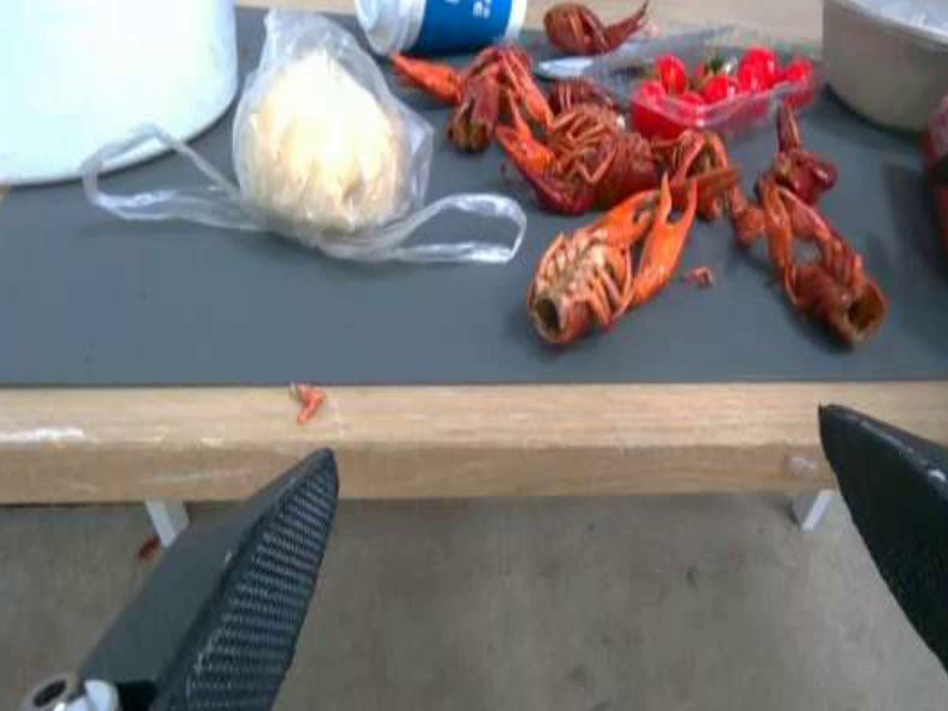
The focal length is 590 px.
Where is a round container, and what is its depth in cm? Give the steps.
Pixel: (420, 6)
Edges: (356, 7), (524, 7)
Size in pixels = 524 − 356 = 168 px
True size ≈ 13.1 cm
Distance = focal length × true size ÷ size in pixels = 590 × 13.1 ÷ 168 = 46.0 cm
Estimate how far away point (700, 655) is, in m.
1.048
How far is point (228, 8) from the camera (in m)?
0.332
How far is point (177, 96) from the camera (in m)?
0.308
